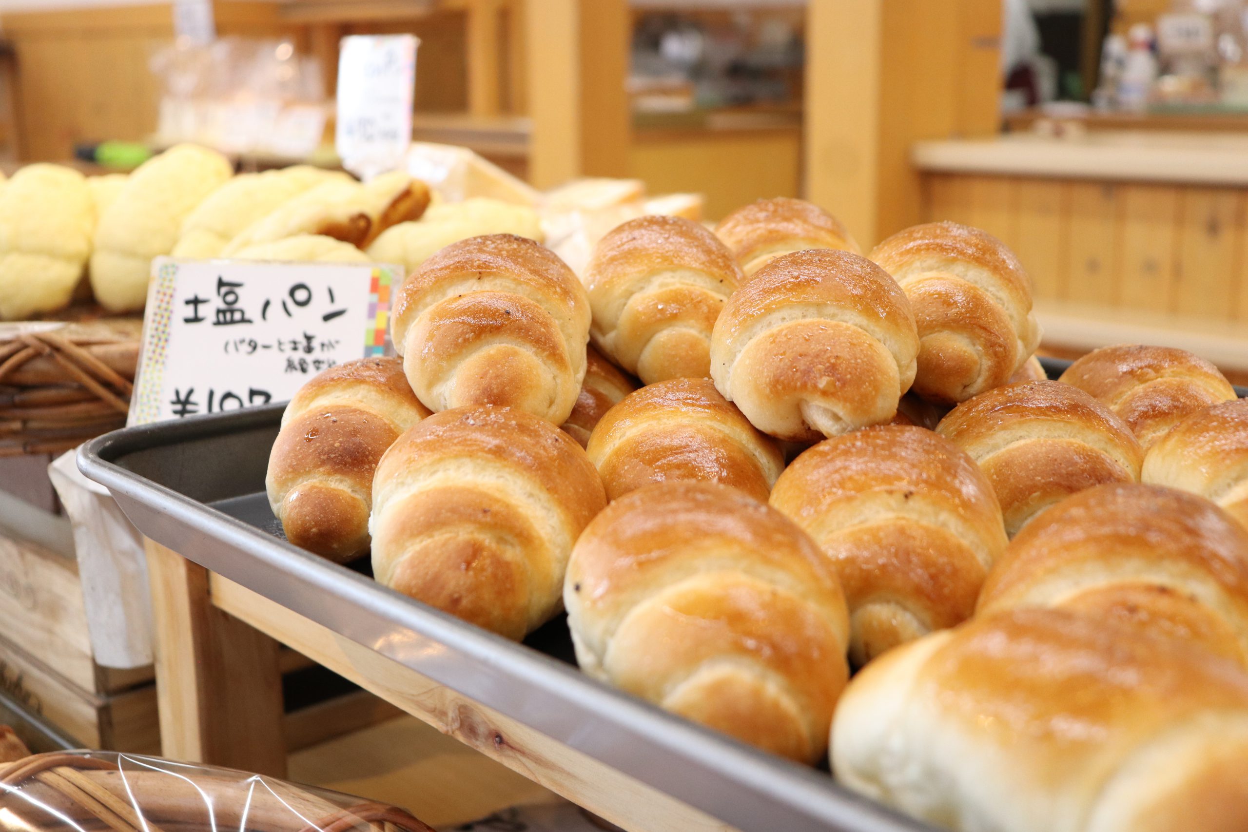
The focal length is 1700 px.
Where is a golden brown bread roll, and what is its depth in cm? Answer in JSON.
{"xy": [713, 612], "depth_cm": 47.1}
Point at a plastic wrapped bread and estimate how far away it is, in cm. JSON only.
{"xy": [150, 221], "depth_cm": 83.8}
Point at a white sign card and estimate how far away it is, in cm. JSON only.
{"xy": [253, 332], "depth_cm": 70.9}
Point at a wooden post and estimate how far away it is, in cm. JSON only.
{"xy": [212, 675], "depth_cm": 70.0}
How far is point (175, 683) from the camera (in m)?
0.71
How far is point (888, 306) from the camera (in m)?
0.55
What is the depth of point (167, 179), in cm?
86.2
